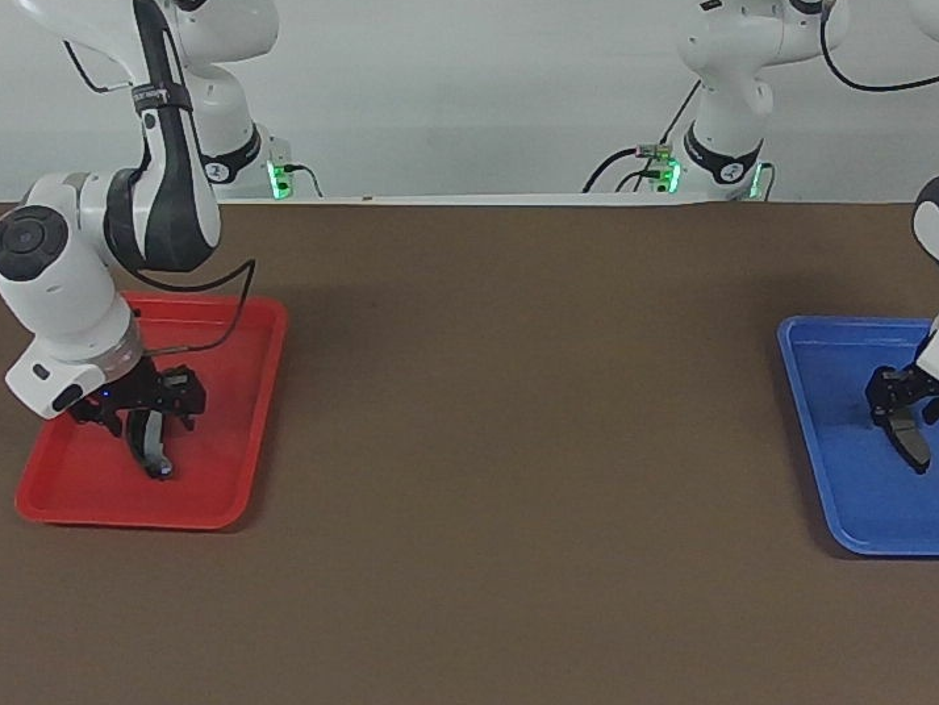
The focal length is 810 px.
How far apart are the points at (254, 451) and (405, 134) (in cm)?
114.1
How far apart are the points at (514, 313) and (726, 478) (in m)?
0.358
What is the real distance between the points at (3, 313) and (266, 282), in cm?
35.4
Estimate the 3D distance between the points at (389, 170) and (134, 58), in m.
1.268
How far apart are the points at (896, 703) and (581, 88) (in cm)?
140.3
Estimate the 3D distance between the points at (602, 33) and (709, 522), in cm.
116.5
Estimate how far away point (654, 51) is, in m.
1.748
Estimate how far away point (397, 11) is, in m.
1.650
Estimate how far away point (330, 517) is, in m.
0.942
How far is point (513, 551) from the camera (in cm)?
91.9
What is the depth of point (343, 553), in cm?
91.7
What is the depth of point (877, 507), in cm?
95.6
